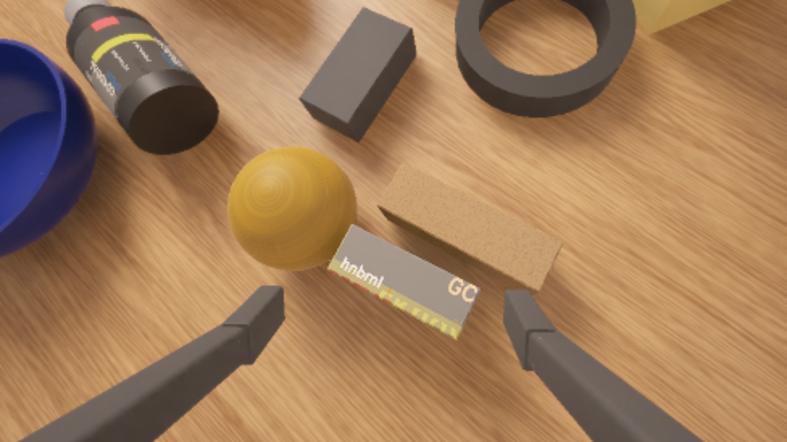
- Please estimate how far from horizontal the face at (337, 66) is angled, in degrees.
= 0
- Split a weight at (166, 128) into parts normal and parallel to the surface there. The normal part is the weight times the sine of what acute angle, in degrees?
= 0
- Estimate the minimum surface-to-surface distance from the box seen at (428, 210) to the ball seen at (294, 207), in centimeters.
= 1.2
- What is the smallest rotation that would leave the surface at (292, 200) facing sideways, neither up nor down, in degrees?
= 67
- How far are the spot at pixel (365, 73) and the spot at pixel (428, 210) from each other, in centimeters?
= 9.6
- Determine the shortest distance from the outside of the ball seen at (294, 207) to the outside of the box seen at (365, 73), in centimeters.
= 2.5
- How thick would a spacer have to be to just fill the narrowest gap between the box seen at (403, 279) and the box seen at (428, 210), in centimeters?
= 1.3
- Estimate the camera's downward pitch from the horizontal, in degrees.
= 74
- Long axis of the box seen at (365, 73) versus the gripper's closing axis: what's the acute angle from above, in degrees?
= 60
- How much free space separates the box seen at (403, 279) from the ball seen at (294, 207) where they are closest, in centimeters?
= 0.6
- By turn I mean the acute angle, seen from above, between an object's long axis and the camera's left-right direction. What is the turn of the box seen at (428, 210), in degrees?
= 31
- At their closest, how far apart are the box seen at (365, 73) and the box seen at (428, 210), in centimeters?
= 4.3
